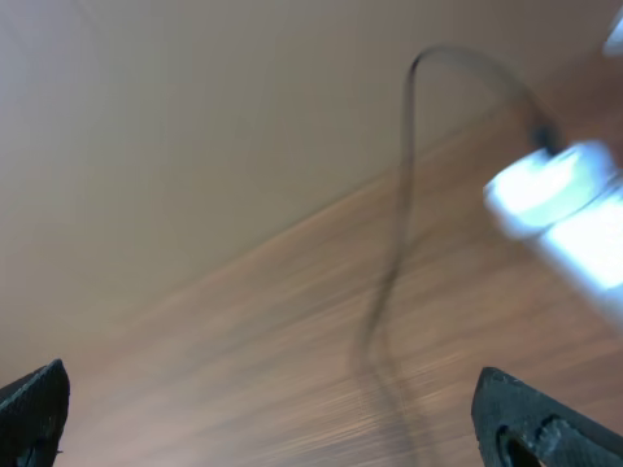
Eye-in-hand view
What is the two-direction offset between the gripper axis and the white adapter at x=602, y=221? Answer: 21.8cm to the right, then 3.6cm down
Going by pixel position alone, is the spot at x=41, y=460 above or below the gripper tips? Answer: Below
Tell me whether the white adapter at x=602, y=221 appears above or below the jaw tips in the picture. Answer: Above
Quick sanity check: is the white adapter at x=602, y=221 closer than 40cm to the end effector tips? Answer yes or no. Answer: Yes
